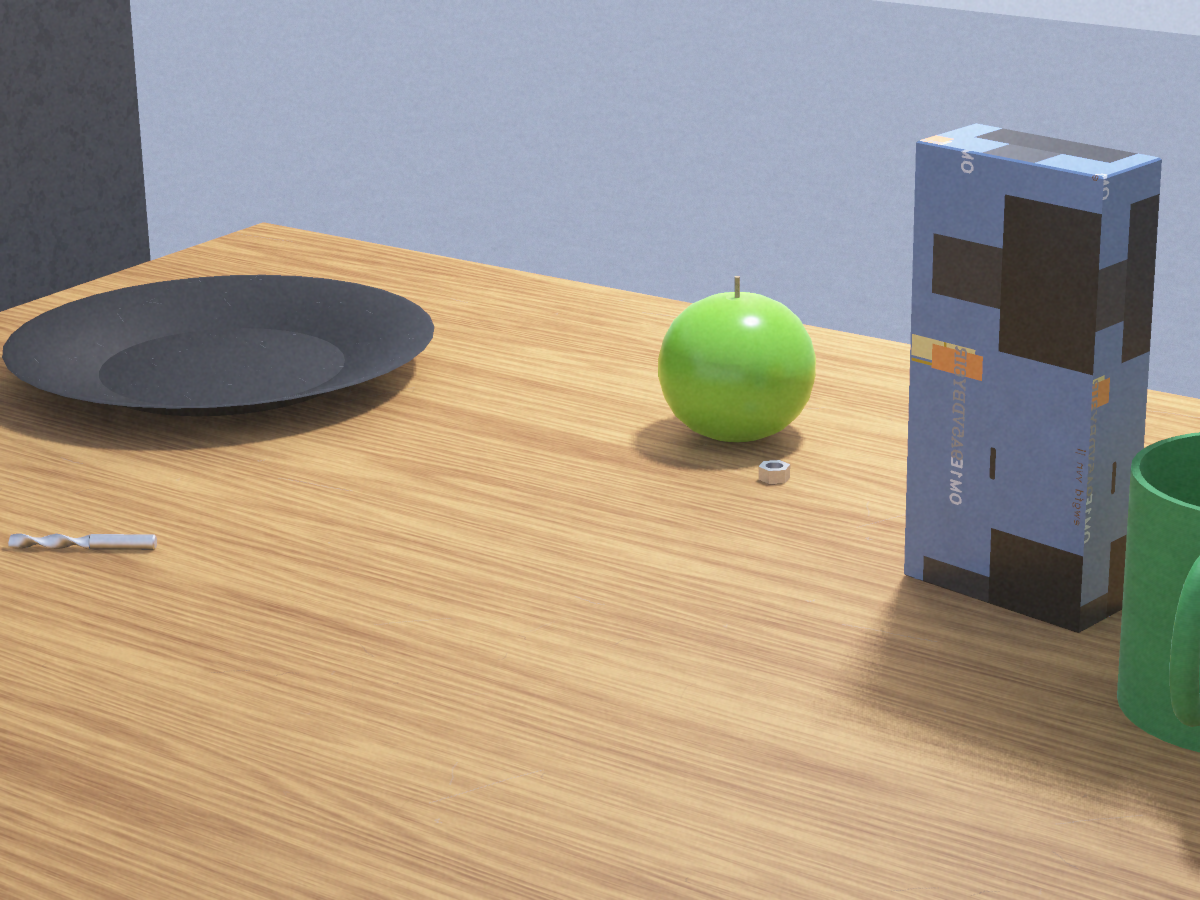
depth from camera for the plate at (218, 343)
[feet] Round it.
around 4 ft
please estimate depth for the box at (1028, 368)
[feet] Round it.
around 3 ft
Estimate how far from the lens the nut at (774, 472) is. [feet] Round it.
around 4 ft
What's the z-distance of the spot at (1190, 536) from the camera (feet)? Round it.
around 3 ft
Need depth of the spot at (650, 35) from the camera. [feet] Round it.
around 19 ft
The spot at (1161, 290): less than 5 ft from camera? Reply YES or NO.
NO
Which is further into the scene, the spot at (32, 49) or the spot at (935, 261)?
the spot at (32, 49)
